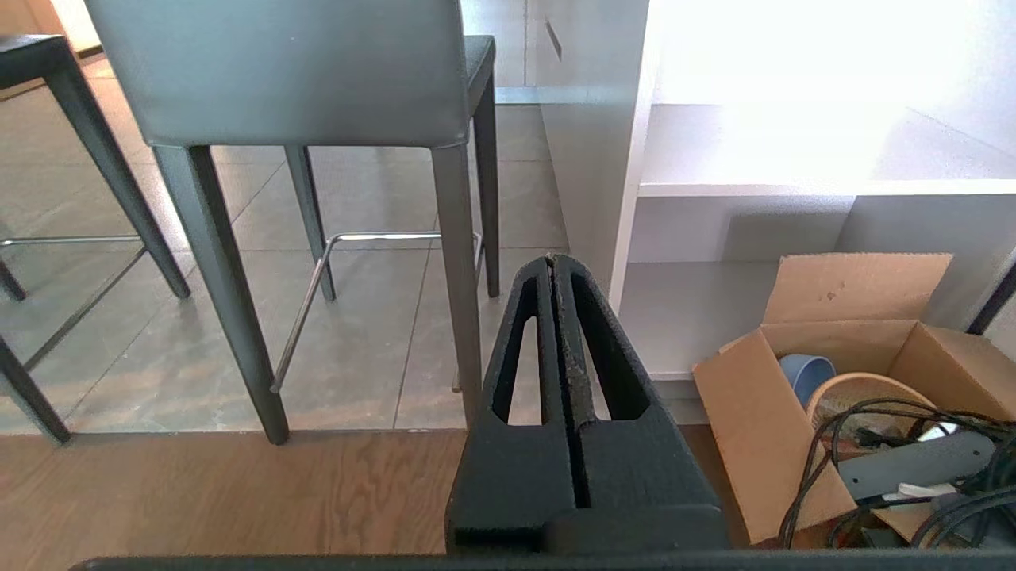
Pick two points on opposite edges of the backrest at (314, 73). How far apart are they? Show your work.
Physical size ≈ 38.1 cm
Endpoints: (116, 73), (464, 73)
Size in the image = 464 - 116 = 348 px
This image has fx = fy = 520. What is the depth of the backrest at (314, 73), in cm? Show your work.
Distance = focal length · physical size / size in the image = 520 · 38.1 / 348 = 56.9 cm
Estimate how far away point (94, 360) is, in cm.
107.8
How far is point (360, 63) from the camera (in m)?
0.543
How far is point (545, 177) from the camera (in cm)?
178.3
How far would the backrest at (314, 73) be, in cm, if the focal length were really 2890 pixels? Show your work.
Distance = focal length · physical size / size in the image = 2890 · 38.1 / 348 = 316.4 cm
